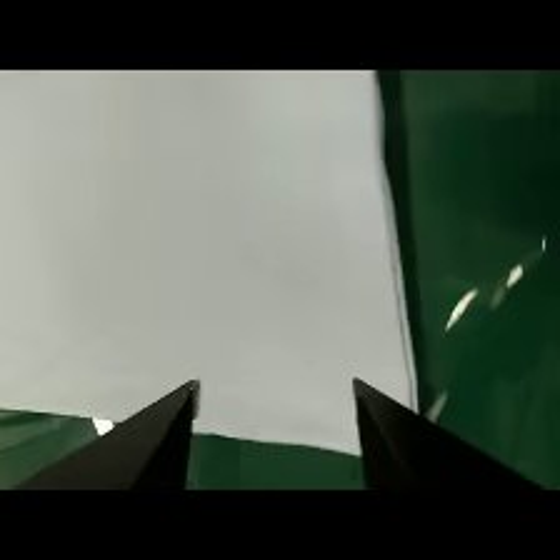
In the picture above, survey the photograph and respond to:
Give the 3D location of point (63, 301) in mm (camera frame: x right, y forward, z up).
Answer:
(-110, 352, 6)

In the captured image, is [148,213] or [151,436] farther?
[148,213]

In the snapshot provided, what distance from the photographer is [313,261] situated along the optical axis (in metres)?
0.267

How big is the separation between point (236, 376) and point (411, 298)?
113 mm

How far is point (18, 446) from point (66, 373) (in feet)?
0.349

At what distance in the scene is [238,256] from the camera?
0.283m

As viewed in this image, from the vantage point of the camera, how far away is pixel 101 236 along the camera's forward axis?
12.40 inches

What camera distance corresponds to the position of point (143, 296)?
12.72 inches

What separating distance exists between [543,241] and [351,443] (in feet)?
0.481

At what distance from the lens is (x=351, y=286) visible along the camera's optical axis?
264 millimetres

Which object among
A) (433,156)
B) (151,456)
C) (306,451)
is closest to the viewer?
(151,456)

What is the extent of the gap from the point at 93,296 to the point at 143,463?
235mm

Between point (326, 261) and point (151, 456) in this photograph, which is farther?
point (326, 261)

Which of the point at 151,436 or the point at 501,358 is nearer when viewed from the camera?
the point at 151,436

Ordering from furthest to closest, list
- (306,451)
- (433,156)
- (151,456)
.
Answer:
(306,451) > (433,156) > (151,456)

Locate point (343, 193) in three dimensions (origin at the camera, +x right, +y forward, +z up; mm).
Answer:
(43, 244, 50)

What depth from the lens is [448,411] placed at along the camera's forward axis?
27.5cm

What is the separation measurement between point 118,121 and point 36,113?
0.050 metres

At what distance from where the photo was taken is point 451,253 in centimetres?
23.6

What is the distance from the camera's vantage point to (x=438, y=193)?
22.7 centimetres

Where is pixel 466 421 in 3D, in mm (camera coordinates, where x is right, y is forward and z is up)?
(106, 273, -53)

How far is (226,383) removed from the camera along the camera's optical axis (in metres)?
0.330

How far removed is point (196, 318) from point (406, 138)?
147 millimetres
